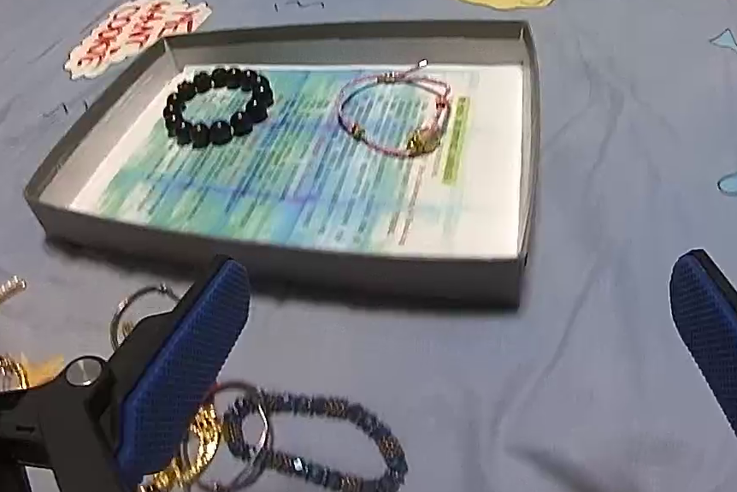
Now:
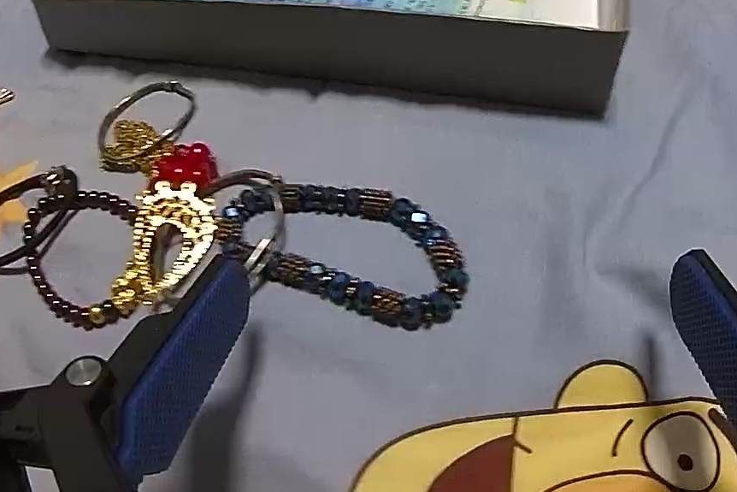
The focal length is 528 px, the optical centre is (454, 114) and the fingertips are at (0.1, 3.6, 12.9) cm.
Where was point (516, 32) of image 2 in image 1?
[434, 264]
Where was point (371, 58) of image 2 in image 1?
[323, 273]
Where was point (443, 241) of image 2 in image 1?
[388, 438]
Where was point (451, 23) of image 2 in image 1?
[379, 259]
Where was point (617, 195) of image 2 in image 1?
[523, 387]
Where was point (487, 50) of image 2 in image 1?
[414, 272]
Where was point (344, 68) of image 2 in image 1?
[303, 277]
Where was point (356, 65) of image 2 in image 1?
[312, 276]
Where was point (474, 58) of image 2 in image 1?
[401, 280]
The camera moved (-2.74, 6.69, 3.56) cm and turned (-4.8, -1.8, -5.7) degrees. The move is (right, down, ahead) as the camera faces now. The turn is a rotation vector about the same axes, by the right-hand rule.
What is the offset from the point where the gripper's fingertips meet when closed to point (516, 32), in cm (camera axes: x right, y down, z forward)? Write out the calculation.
Same point in image 1: (434, 264)
Lens distortion: small
Without the rotation = (434, 264) rotated by (4.8, 1.8, 5.7) degrees = (438, 215)
Shift in y = 215 - 32 = 183 px
Pixels from centre = 215 - 114 = 101 px
Depth = (focal length · move down - pixels from centre · move ahead) / shift = (528 · 6.69 - 101 · 3.56) / 183 = (3532.32 - 359.56) / 183 = 3172.76 / 183 = 17.3 cm
Right of the camera = (x - centre x) · depth / focal length = (516 - 454) · 17.3 / 528 = 2.0 cm
Down from the camera = (y - centre y) · depth / focal length = (32 - 114) · 17.3 / 528 = -2.7 cm
Offset = (right, down, depth) - fingertips = (2.0, -2.7, 17.3) - (0.1, 3.6, 12.9) = (1.9, -6.3, 4.4) cm
Would closing now pinch that exact spot? no
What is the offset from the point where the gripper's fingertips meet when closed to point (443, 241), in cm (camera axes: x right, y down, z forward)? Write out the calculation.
Same point in image 1: (388, 438)
Lens distortion: too large to triangulate
Depth by eye ≈ 14.2 cm
Right of the camera = (x - centre x) · depth / focal length = (443 - 454) · 14.2 / 528 = -0.3 cm
Down from the camera = (y - centre y) · depth / focal length = (241 - 114) · 14.2 / 528 = 3.4 cm
Offset = (right, down, depth) - fingertips = (-0.3, 3.4, 14.2) - (0.1, 3.6, 12.9) = (-0.4, -0.2, 1.3) cm
Would closing now pinch that exact spot? maybe
